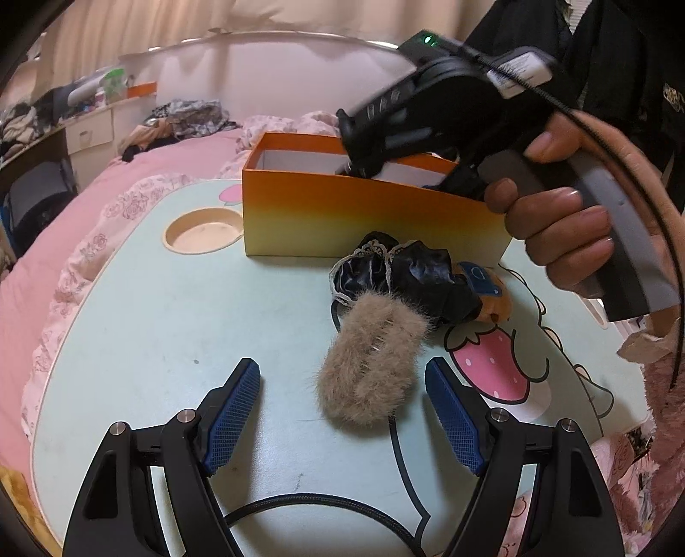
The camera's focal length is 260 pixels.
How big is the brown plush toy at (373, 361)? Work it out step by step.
Physical size ≈ 5.5 cm
Endpoints: (345, 421), (402, 302)
Size in pixels = √((402 − 345)² + (421 − 302)²) = 132 px
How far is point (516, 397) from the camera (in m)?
0.132
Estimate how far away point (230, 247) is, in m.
0.190
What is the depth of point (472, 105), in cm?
8.8
